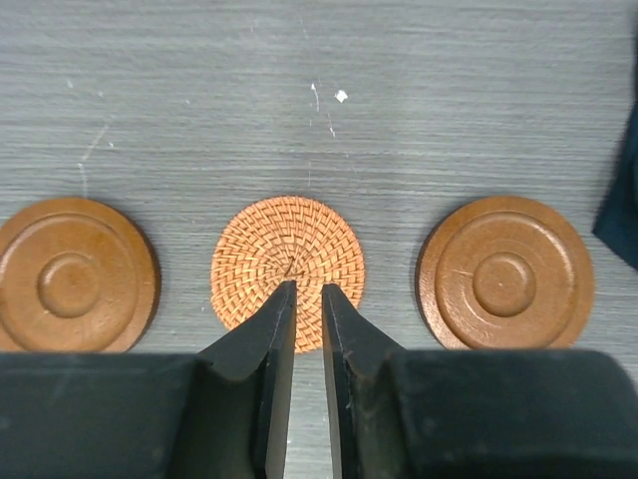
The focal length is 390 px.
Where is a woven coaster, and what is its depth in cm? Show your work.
Position in the image: (286, 239)
Edges: (216, 245), (361, 295)
Apparent size = √((361 − 216)² + (295 − 245)²) = 153 px
Physical size ≈ 9.6 cm
Distance from the camera = focal length × physical size / apparent size = 390 × 9.6 / 153 = 24.5 cm
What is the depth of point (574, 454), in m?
0.03
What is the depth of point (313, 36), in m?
0.26
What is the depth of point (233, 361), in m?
0.08
